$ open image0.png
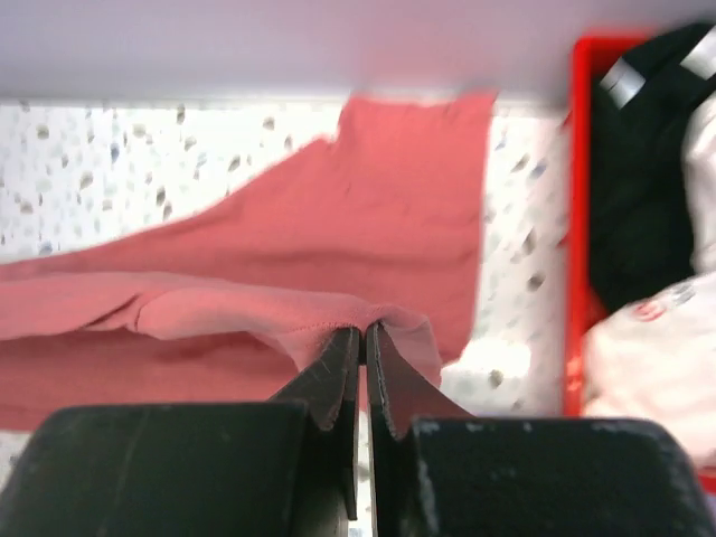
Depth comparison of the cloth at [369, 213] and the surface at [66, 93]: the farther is the surface at [66, 93].
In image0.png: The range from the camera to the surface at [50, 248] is 22 in.
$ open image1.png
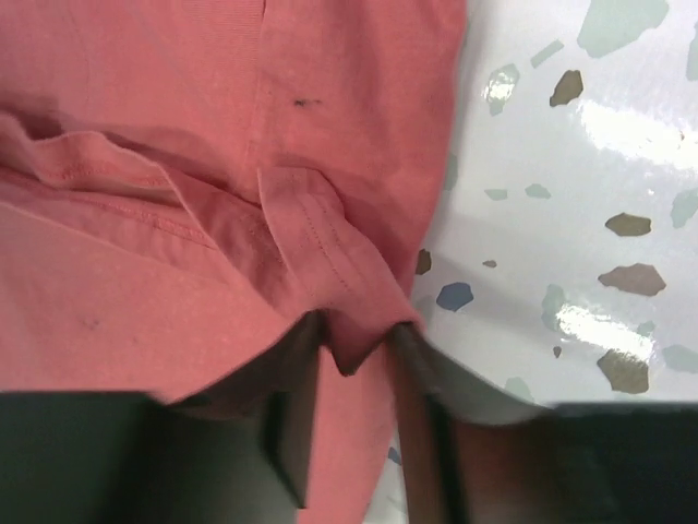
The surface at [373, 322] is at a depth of 5 in.
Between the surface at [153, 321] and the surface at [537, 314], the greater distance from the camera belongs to the surface at [153, 321].
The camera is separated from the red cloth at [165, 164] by 7 in.
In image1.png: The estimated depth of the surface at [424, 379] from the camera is 3 in.
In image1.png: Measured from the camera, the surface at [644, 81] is 5 in away.
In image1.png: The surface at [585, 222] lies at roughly 6 in from the camera.
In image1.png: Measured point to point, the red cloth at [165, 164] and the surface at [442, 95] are 5 in apart.
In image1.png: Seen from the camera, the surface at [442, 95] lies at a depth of 6 in.
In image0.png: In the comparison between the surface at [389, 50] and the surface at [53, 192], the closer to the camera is the surface at [389, 50].
